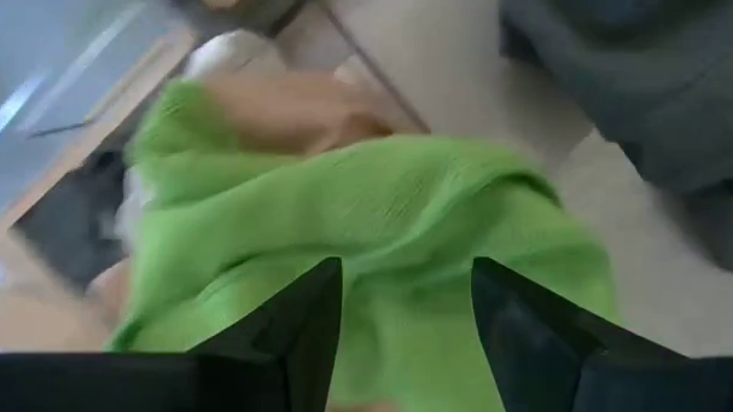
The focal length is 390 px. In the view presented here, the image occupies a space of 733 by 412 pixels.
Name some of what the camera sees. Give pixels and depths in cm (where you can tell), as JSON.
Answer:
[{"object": "lime green towel", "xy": [385, 206]}, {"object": "peach-pink cloth", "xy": [289, 109], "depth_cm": 16.6}]

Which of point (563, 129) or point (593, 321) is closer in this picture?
point (593, 321)

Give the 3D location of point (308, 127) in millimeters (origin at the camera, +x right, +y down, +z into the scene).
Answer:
(-24, -33, 164)

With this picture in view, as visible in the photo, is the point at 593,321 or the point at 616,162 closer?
the point at 593,321

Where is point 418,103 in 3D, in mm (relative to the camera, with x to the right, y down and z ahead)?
(30, -59, 226)

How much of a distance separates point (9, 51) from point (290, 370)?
32.1cm

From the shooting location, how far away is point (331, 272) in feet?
0.308

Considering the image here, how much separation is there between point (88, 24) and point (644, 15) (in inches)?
11.59

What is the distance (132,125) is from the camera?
0.776 feet

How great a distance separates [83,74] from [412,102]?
209mm

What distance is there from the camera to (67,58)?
251 millimetres

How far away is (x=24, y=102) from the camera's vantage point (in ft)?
0.855

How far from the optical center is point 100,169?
0.793 ft

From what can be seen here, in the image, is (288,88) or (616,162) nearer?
(288,88)

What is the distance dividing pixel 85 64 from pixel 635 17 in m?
0.296

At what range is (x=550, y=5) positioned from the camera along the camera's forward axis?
0.141m

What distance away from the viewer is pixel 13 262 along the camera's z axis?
0.923 ft

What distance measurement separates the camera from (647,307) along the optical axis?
0.225m
